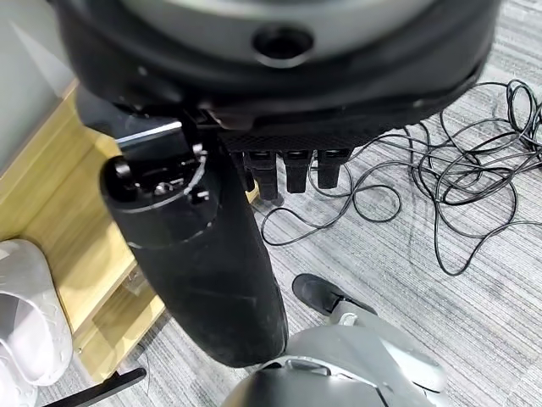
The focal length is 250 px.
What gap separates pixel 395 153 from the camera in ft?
1.893

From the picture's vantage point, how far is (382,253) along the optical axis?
539 millimetres

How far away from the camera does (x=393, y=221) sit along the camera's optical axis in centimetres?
54.8

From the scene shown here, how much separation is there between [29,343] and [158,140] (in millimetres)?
465

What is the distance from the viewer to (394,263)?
530mm

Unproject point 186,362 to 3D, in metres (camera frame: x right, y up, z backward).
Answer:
(-0.189, -0.346, -0.589)

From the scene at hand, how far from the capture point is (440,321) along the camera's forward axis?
1.609 ft

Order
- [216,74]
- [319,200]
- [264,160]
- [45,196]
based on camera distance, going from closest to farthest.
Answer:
[216,74] → [264,160] → [45,196] → [319,200]

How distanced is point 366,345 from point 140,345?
2.035ft

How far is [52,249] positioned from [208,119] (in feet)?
1.611

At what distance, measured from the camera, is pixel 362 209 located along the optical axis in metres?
0.570

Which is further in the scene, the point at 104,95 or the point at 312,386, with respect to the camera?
the point at 312,386

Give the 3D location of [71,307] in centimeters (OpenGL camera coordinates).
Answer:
(-28.6, -13.9, -37.2)

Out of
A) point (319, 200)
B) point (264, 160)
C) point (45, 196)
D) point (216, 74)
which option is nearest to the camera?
point (216, 74)

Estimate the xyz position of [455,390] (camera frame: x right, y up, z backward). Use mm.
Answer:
(337, -325, -461)

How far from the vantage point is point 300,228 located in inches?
23.50

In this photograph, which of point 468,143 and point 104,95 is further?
point 468,143

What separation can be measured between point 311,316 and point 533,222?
46.4cm

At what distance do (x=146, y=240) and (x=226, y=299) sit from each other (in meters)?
0.031

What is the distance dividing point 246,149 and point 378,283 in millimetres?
537

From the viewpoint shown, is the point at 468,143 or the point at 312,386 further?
the point at 468,143

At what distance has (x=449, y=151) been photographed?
54.7 cm

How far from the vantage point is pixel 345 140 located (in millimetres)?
67
